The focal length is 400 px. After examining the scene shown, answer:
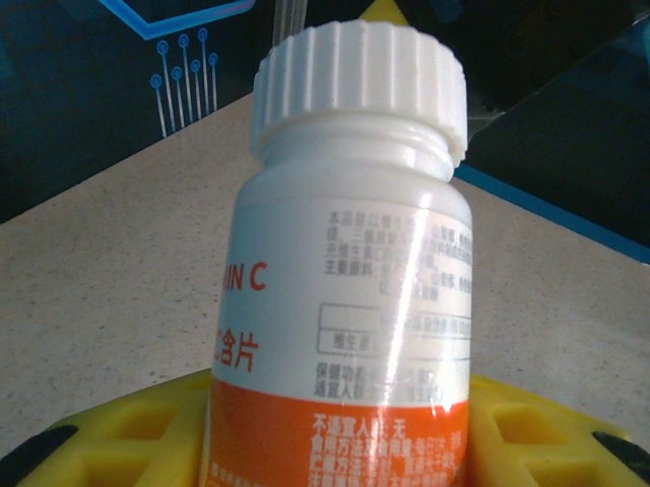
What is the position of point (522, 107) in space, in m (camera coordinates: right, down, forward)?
(0.295, -0.203, 0.586)

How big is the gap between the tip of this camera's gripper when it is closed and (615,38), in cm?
13.0

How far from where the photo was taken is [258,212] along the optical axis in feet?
0.21

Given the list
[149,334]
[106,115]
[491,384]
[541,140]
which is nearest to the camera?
[491,384]

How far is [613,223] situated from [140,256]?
67.8cm

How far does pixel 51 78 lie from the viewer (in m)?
0.40

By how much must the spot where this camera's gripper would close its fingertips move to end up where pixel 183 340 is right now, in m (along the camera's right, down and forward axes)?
(-0.135, 0.058, 0.279)

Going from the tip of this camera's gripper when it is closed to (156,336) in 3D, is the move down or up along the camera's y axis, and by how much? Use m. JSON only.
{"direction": "down", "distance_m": 0.054}

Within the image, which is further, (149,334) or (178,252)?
(178,252)

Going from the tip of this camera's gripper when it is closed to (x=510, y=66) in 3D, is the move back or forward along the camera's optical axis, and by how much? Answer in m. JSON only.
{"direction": "forward", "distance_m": 0.052}

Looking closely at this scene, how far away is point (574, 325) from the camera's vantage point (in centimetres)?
46.3

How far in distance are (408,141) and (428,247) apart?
1.8cm

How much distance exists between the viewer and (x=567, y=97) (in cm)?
54.9

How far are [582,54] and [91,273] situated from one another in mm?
436

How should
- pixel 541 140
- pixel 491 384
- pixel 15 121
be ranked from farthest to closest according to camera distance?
pixel 541 140
pixel 15 121
pixel 491 384

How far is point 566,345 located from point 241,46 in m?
0.62

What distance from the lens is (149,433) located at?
0.07 m

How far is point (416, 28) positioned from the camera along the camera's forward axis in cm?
15.3

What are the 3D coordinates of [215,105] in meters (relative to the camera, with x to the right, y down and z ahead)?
(-0.179, -0.227, 0.647)

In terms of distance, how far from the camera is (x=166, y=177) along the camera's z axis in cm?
52.4

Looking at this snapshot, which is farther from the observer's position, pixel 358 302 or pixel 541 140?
pixel 541 140

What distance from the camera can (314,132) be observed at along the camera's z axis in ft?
0.21

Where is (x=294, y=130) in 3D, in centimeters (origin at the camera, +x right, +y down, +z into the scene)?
(-0.5, -1.9, 6.8)

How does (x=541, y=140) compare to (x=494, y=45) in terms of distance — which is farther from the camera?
(x=541, y=140)

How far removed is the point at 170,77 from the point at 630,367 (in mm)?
668

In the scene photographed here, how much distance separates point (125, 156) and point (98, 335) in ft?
0.90

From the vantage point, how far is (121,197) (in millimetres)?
485
